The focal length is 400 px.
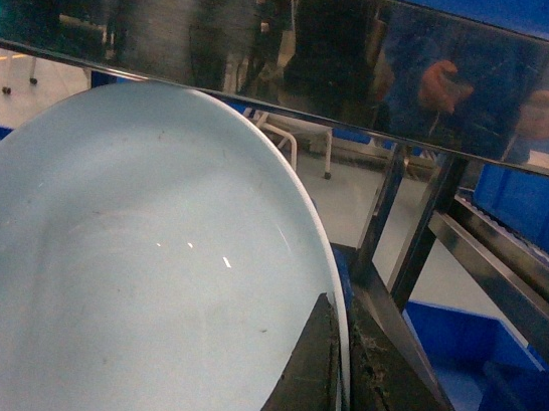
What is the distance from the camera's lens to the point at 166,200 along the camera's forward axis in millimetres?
141

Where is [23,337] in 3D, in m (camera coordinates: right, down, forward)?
(-0.087, 0.046, 0.144)

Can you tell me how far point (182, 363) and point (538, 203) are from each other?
0.79 metres

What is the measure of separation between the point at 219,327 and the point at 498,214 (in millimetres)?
882

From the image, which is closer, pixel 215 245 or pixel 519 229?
pixel 215 245

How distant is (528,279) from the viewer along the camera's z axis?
57.8 cm

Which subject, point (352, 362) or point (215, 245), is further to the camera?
point (215, 245)

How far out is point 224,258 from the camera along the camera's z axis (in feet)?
0.42

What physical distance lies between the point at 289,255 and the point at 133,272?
0.06 m

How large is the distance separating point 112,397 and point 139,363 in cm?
1.3

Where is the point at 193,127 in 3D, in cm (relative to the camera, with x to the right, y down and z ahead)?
(-2.6, -2.6, 13.4)

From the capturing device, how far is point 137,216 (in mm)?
144

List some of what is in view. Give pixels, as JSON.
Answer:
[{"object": "steel rail", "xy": [374, 56]}]

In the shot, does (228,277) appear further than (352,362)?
Yes

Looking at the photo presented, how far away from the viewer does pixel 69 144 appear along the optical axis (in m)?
0.15

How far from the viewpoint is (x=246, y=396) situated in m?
0.11

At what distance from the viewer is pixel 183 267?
0.438 ft

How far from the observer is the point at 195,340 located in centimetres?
12.4
